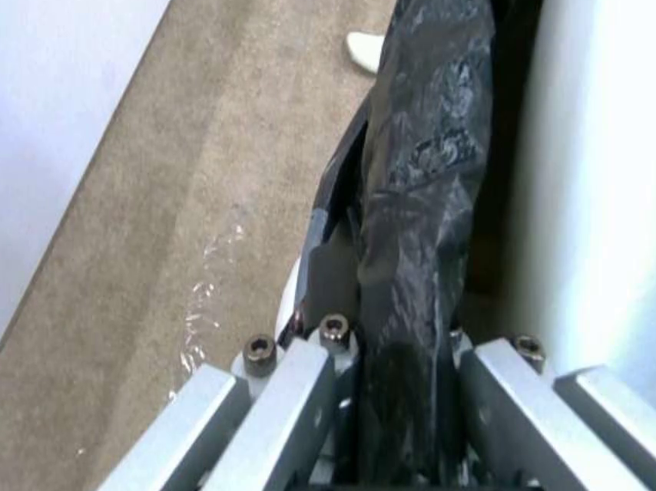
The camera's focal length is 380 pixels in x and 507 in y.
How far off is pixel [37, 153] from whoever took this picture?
That's 17.2 inches.

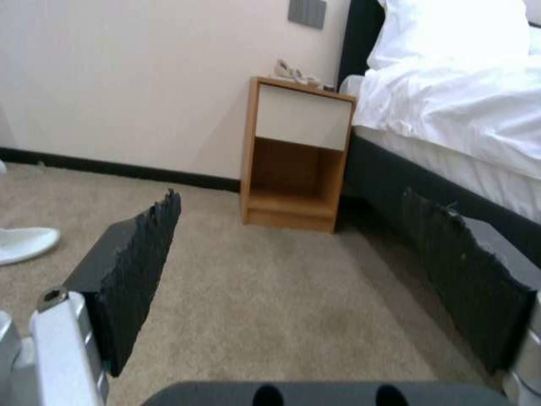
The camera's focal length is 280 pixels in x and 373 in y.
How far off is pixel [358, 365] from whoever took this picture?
That's 25.2 inches.

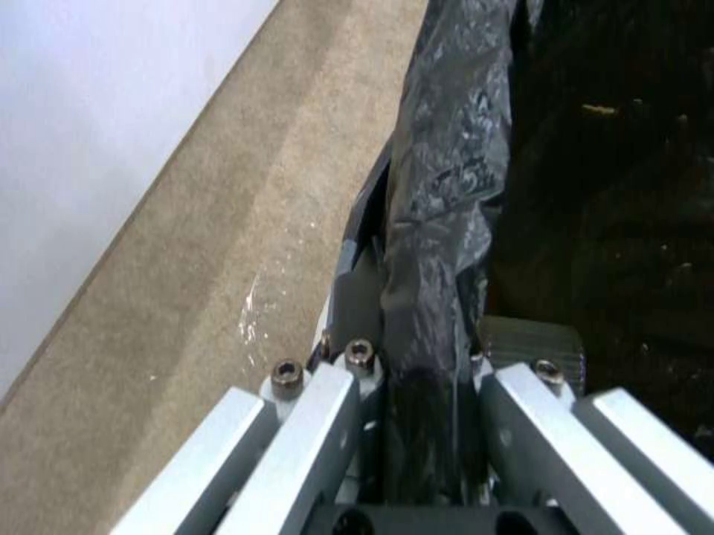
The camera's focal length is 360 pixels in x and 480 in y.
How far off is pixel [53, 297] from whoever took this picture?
That's 16.2 inches.

